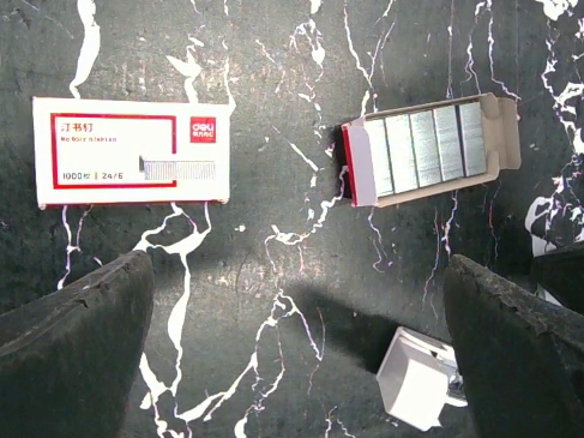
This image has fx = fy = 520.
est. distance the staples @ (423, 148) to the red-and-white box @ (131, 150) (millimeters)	130
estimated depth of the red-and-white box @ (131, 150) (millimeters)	189
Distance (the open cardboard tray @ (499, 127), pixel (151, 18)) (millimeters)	162
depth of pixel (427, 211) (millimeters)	253
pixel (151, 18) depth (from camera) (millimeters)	199
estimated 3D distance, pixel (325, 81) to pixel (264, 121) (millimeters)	33
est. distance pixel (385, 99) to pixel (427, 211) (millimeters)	59
